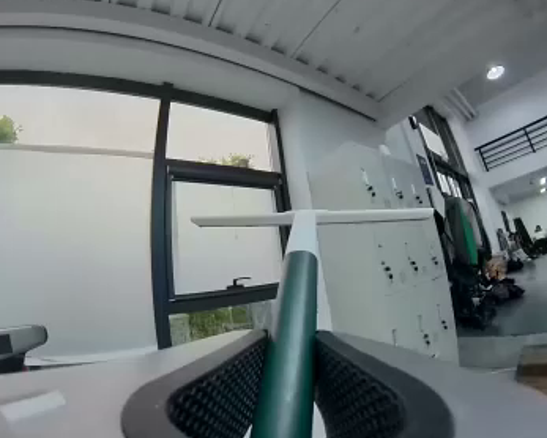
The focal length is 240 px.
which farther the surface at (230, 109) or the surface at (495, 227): surface at (495, 227)
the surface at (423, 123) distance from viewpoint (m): 3.68
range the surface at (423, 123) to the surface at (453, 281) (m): 3.22
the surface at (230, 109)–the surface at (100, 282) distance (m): 1.48
